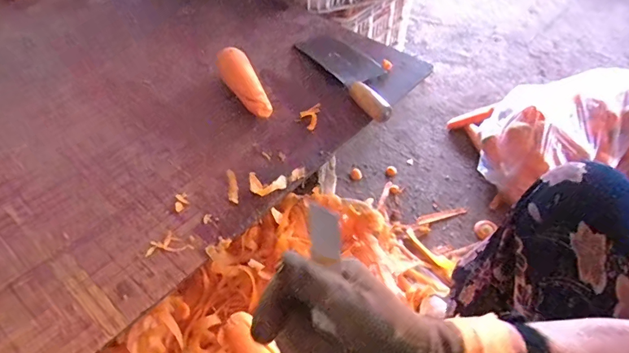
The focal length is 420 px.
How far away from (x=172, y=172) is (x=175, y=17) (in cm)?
42.6

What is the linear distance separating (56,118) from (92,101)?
0.188 feet

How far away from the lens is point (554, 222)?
45.6 centimetres

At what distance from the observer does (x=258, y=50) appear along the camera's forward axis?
77.0 cm

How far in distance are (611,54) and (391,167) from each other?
836 millimetres

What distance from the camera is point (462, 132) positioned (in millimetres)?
1115

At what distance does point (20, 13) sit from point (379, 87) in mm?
776

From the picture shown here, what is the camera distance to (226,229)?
509 millimetres

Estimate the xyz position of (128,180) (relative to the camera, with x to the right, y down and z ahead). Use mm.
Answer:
(-252, 5, 564)

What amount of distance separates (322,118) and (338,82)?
88mm

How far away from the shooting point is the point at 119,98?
0.67m

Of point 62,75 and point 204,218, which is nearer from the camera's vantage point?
point 204,218

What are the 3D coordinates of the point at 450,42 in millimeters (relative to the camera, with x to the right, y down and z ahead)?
(445, -440, 1365)

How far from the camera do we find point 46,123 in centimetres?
63.8

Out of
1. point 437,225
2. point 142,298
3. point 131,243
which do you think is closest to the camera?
point 142,298

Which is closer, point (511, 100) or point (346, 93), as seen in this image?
point (346, 93)

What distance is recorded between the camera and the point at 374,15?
107.1 centimetres

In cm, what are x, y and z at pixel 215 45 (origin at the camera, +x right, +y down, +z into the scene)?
(-18.2, -24.3, 77.0)

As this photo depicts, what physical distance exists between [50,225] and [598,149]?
98.2cm

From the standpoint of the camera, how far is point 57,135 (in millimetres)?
621

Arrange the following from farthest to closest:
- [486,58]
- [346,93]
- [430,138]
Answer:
[486,58], [430,138], [346,93]

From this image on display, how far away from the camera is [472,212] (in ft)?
3.21
